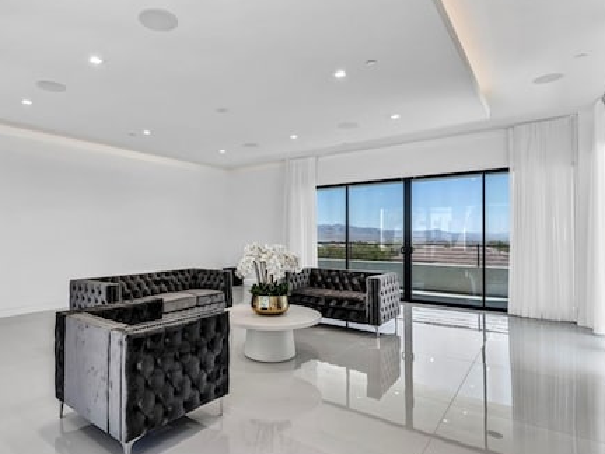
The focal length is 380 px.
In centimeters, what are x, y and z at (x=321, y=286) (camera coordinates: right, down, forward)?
(26, 100, 649)

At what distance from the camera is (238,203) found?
33.3ft

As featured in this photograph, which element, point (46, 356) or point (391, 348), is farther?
point (391, 348)

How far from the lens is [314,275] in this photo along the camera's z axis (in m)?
6.54

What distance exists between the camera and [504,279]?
7406mm

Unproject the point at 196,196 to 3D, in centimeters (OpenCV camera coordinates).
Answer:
(-272, -76, 939)

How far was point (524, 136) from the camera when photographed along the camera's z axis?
690 cm

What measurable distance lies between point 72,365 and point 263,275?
228cm

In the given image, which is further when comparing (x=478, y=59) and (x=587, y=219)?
(x=587, y=219)

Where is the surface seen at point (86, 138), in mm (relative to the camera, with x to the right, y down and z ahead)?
(-3965, -1625, 6495)

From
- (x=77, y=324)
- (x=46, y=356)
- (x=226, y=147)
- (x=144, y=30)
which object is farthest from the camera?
(x=226, y=147)

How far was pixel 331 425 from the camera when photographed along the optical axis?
2868mm

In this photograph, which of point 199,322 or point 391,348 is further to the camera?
point 391,348

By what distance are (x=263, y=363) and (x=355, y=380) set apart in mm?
996

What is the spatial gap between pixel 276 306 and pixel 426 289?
4545 mm

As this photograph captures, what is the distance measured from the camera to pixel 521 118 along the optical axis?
663cm

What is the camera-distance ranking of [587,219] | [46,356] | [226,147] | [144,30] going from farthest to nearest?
[226,147] → [587,219] → [46,356] → [144,30]

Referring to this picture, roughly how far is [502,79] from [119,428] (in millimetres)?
5313

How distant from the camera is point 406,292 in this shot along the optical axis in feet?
26.3

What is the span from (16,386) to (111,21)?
331 centimetres

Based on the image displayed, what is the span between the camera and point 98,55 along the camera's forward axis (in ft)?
11.4

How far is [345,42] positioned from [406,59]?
2.47 feet

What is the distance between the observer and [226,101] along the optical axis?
194 inches
